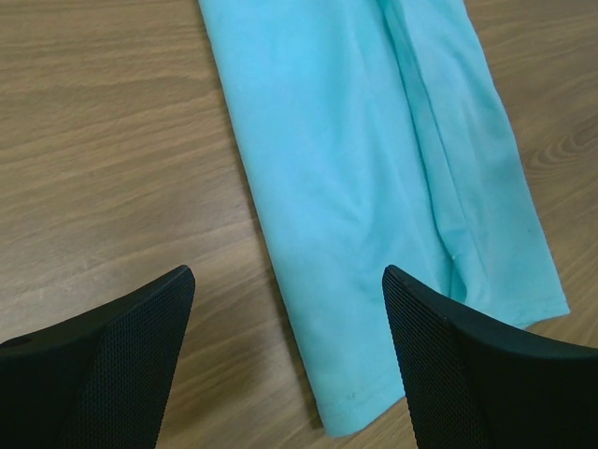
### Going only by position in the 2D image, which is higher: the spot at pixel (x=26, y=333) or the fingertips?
The fingertips are higher in the 2D image.

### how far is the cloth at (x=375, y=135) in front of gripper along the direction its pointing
Approximately 12.8 centimeters.

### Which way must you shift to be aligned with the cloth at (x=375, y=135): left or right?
Right, judging by the image.

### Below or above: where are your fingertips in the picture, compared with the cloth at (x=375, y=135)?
The fingertips appear below the cloth at (x=375, y=135) in the picture.

